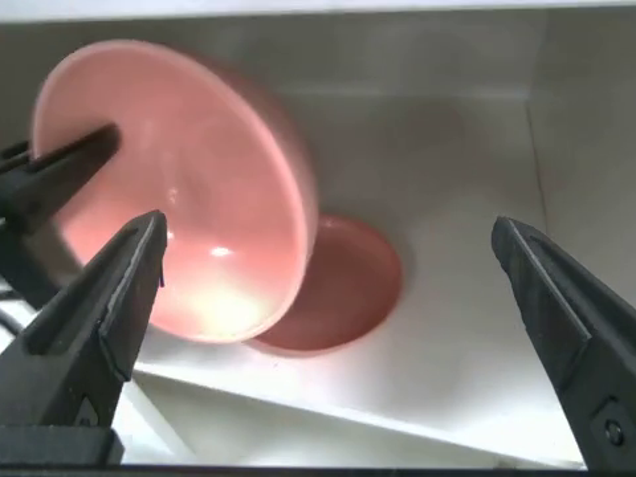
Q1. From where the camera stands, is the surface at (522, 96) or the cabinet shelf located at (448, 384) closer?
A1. The cabinet shelf located at (448, 384)

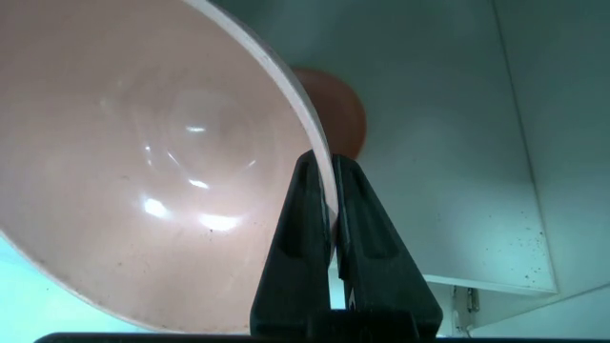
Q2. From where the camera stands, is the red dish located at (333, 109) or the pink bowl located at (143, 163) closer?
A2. The pink bowl

